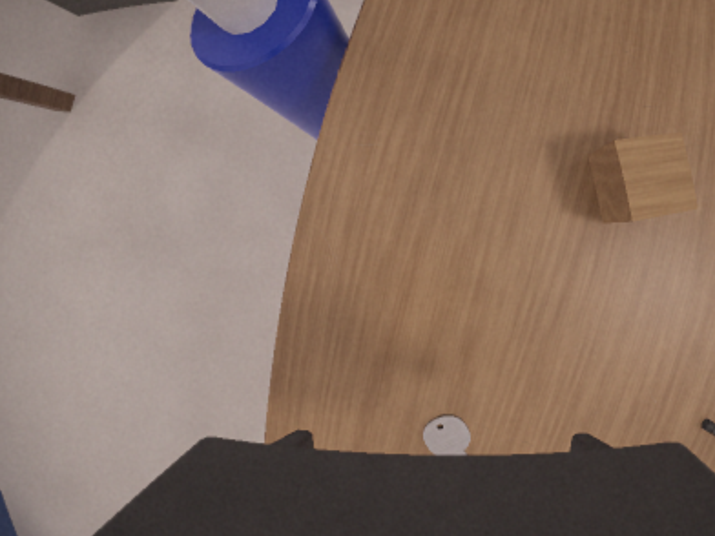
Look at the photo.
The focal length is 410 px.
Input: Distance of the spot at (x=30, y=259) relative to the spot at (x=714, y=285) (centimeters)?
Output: 194
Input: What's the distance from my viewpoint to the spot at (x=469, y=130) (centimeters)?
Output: 22
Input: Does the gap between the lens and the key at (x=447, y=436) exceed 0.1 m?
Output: Yes.
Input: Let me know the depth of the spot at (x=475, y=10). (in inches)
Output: 8
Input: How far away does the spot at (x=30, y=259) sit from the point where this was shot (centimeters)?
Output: 133
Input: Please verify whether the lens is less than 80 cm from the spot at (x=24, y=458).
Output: No.
